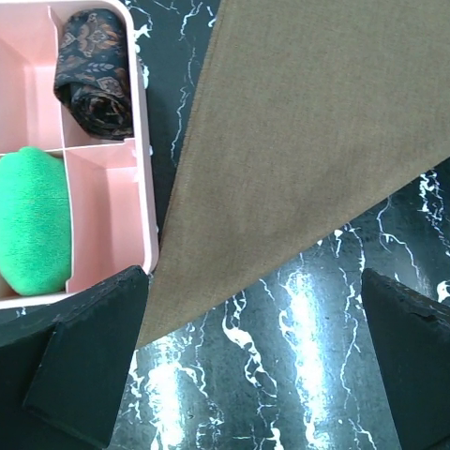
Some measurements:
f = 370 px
[request] Please say distance from gripper finger tip until the napkin @ (335, 141).
[reply] 26.4cm
[request] Q: lateral offset of the patterned roll @ (96, 70) from the end effector's fingertips.
[reply] 12.4cm left
[request] Distance of the patterned roll @ (96, 70) from the lens?
[reply] 27.3cm
